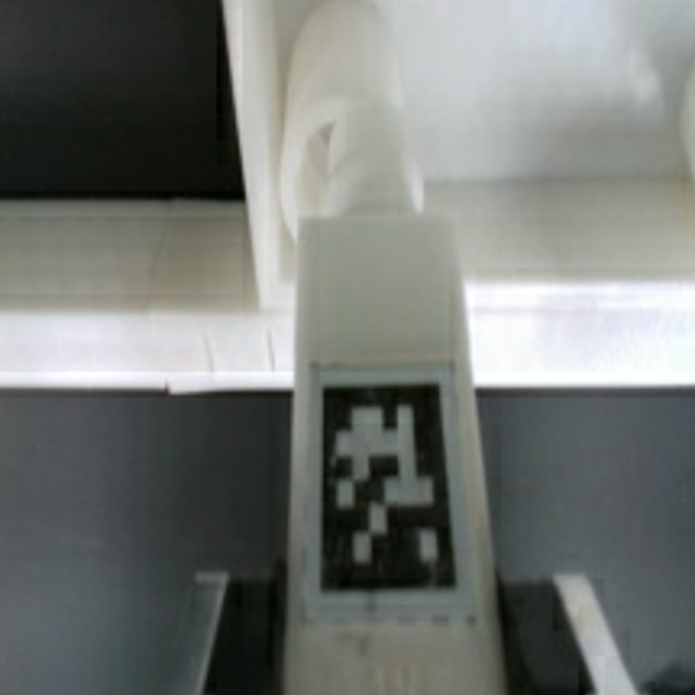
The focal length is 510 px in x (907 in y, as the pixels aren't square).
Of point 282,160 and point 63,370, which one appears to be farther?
point 63,370

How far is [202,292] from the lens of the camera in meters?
0.163

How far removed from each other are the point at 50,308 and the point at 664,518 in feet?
0.886

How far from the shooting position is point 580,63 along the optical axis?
0.145 m

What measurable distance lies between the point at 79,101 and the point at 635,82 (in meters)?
0.166

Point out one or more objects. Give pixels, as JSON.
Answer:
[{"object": "white plastic band", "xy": [114, 292]}]

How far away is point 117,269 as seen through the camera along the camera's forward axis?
0.166 metres

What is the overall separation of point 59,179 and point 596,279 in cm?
17.1

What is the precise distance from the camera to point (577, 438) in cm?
22.5

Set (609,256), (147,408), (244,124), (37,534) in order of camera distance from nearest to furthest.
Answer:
(244,124)
(609,256)
(147,408)
(37,534)

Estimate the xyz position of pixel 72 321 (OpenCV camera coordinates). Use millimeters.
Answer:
(-86, -5, 162)

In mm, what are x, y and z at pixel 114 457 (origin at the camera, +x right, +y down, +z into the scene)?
(-111, 29, 246)

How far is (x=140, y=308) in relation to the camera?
0.161 m

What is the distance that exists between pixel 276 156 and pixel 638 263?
10.4 cm

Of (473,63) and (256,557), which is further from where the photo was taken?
(256,557)

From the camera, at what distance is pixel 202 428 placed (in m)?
0.233

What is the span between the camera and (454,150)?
159 mm

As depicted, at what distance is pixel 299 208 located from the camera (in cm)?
14.0
